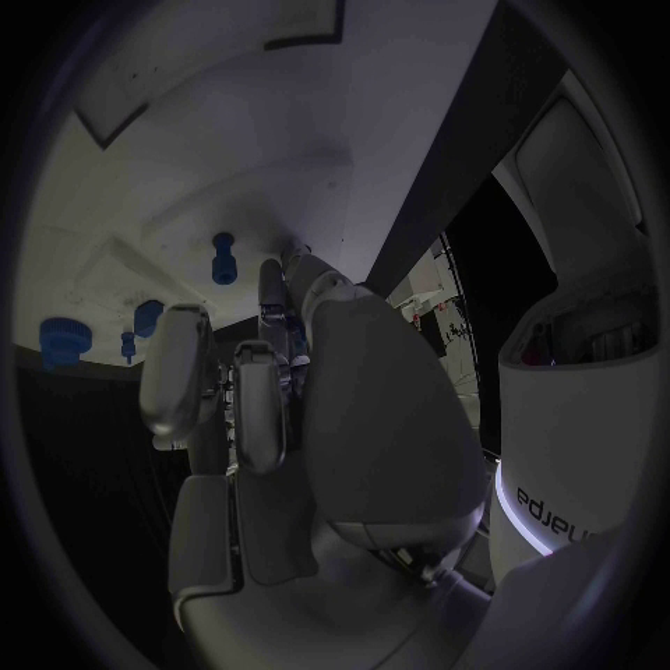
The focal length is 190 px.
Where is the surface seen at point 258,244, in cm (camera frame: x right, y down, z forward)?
(-4.3, -4.3, 10.3)

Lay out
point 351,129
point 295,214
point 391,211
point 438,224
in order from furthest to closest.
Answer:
point 438,224 → point 391,211 → point 295,214 → point 351,129

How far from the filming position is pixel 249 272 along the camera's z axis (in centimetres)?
12.7

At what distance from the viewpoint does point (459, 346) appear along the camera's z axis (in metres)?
2.733

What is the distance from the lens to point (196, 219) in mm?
69

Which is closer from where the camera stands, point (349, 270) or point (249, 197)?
point (249, 197)

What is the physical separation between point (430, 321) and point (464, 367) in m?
2.059

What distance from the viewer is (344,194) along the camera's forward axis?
89mm

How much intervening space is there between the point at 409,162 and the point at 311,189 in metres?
0.059

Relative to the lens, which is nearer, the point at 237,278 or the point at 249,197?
the point at 249,197

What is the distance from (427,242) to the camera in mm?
188

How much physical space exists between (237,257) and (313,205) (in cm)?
5.4

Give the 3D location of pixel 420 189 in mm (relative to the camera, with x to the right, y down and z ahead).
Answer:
(63, -81, 107)

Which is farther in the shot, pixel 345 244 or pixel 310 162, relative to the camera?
pixel 345 244

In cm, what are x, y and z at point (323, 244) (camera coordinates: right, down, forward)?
(-0.5, -5.1, 12.7)

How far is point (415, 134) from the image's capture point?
69 millimetres

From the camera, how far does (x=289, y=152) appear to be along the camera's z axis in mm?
64

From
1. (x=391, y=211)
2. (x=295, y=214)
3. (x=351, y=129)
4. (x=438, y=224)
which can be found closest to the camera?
(x=351, y=129)

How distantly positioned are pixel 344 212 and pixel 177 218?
90mm

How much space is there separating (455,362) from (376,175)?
352.0cm

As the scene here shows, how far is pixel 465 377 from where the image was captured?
273.0 cm

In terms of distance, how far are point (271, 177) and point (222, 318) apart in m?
0.157

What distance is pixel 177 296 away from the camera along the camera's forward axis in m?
0.114
